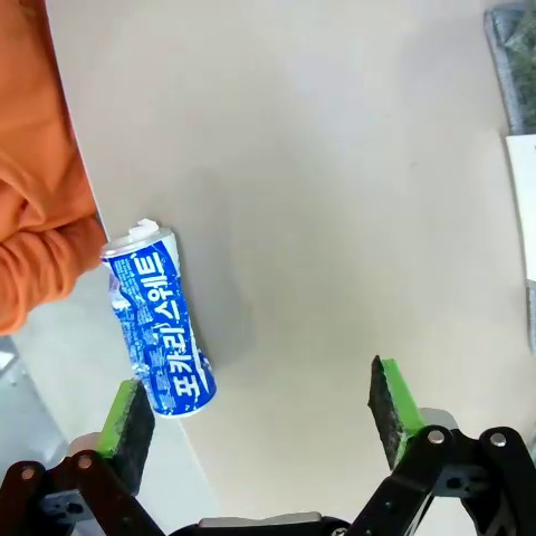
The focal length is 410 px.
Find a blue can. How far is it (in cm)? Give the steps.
Pixel: (159, 336)
Endpoints: (132, 227), (183, 415)
Apparent span = √((183 - 132)² + (415 - 227)²) = 195 px
Actual span ≈ 13.2 cm
Distance = focal length · actual span / apparent span = 410 · 13.2 / 195 = 27.8 cm
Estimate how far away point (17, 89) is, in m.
0.232
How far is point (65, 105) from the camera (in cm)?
27.5
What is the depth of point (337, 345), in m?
0.291
